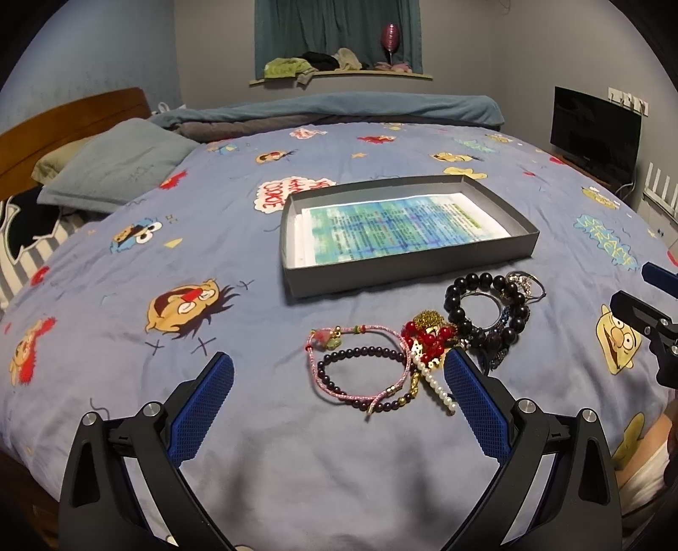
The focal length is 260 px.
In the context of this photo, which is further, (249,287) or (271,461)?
(249,287)

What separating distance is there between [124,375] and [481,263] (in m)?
0.38

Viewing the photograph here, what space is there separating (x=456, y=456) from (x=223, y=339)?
0.20m

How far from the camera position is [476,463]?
123 mm

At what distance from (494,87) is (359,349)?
2848mm

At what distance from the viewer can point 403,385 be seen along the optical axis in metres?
0.17

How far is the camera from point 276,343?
0.666ft

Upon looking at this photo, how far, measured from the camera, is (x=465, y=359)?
0.308 feet

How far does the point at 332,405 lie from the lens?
0.17 m

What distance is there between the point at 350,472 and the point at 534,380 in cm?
15.8

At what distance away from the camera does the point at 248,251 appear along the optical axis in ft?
1.04

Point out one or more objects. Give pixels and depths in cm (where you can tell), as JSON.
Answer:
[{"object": "wooden headboard", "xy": [72, 115]}, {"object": "dark purple bead bracelet", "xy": [373, 352]}, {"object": "pink cord bracelet", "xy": [360, 393]}, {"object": "folded blue blanket", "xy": [339, 109], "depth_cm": 101.9}, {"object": "shallow grey box", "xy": [292, 271], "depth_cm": 22.6}, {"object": "pearl strand", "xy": [436, 386]}]

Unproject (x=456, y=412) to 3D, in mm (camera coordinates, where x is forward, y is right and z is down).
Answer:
(155, 84, 94)

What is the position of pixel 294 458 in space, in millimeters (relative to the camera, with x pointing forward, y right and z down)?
(139, -29, 116)

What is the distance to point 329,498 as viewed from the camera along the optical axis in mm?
120

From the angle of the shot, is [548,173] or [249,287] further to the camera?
[548,173]

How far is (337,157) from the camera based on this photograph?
0.61 m

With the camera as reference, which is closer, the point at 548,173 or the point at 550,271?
the point at 550,271
